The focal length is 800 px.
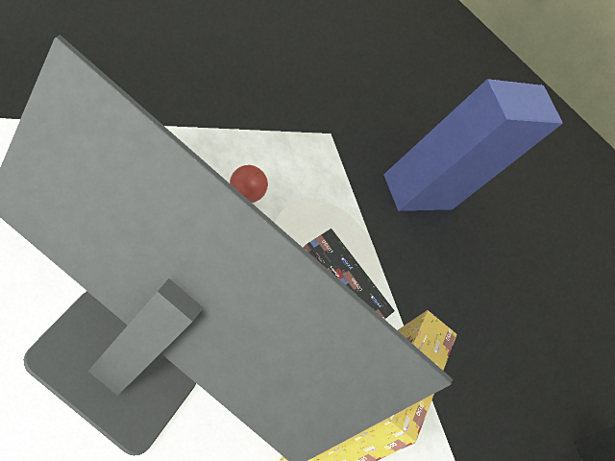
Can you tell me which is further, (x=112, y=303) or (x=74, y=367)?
(x=74, y=367)

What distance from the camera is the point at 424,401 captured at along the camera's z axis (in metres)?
1.047

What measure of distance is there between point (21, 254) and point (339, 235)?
0.600 m

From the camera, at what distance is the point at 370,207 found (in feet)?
8.771

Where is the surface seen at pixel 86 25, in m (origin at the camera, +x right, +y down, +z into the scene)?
(-0.673, -0.623, 2.418)

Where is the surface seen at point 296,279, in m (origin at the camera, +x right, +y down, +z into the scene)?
(-0.012, 0.052, 0.859)

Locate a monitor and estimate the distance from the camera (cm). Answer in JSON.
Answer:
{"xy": [203, 272], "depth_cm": 92.4}

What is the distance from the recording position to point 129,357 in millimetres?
1062

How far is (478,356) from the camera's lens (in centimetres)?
259.1

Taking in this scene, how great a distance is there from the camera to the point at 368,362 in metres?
0.889

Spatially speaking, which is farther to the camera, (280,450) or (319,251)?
(319,251)

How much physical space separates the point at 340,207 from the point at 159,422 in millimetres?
602

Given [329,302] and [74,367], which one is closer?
[329,302]

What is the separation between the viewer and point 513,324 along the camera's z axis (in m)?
2.760

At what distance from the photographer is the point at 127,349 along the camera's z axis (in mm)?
1051

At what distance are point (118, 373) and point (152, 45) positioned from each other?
5.374 feet

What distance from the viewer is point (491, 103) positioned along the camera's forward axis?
7.821 feet

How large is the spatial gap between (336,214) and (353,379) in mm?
654
